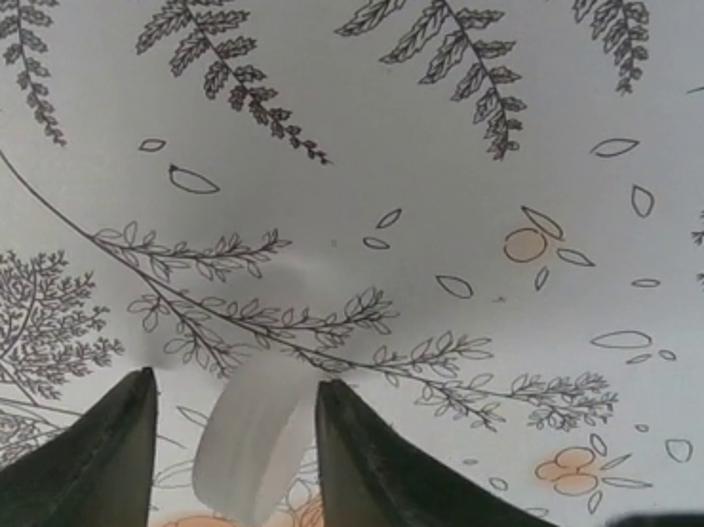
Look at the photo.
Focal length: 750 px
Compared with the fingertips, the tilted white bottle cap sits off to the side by 5 mm right.
